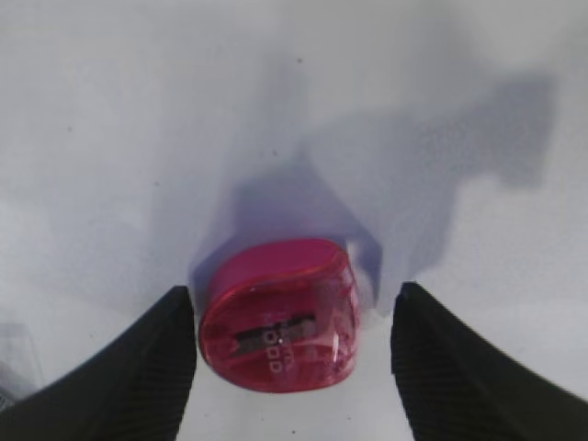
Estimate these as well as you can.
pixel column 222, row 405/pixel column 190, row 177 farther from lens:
Pixel column 222, row 405
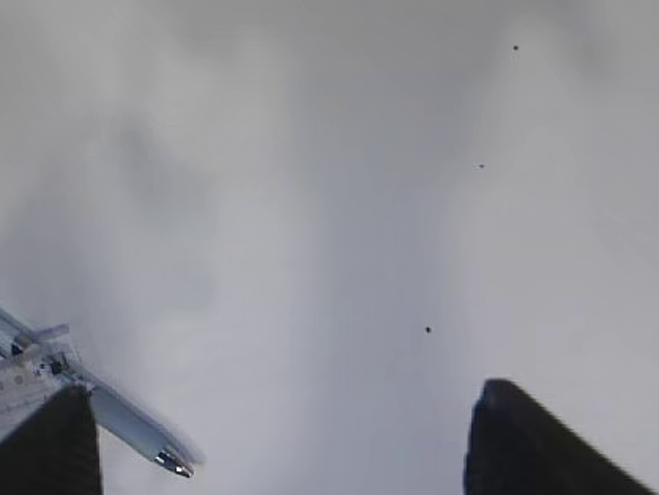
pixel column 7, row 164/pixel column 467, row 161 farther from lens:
Pixel column 7, row 164
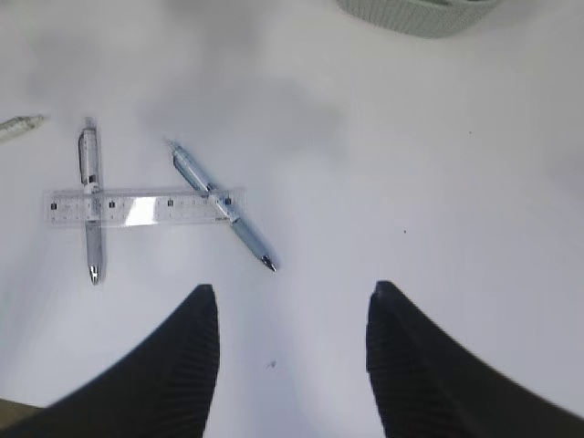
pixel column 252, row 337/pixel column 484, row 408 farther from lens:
Pixel column 252, row 337
